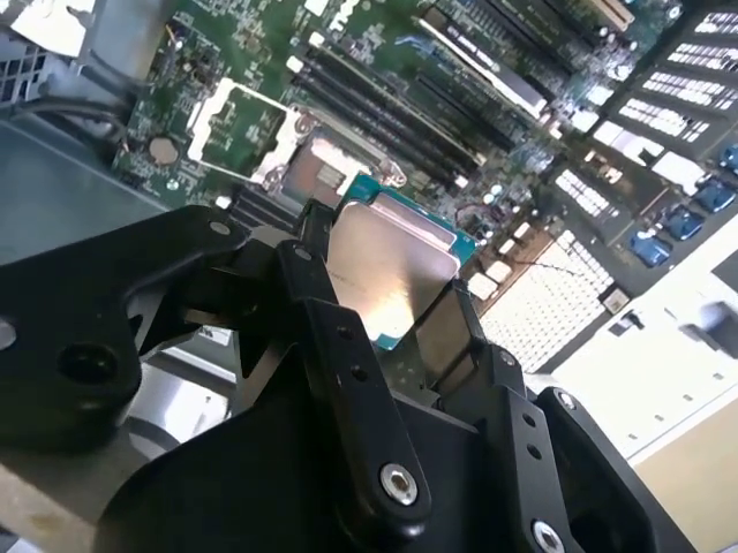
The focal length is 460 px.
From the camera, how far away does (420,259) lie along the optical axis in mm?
137

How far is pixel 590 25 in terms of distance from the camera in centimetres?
30.1

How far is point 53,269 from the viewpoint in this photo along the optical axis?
7.2 centimetres

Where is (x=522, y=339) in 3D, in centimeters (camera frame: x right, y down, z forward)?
(10.7, 4.4, 31.4)

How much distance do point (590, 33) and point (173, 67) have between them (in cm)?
28.2

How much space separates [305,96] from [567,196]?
200 millimetres

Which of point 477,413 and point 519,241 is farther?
point 519,241

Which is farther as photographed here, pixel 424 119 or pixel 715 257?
pixel 424 119

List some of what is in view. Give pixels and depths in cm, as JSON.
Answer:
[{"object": "cpu", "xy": [388, 271], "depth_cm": 13.8}]

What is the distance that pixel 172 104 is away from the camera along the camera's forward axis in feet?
1.07

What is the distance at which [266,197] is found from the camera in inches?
14.26

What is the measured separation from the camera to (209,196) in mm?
361

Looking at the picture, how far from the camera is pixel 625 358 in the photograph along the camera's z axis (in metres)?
0.49

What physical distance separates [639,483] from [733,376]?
55.3 centimetres

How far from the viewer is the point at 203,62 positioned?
1.018 feet

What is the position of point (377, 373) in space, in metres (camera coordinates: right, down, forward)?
(0.002, 0.017, 0.081)

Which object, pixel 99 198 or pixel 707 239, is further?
pixel 99 198

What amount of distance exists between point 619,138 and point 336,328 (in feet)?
0.99
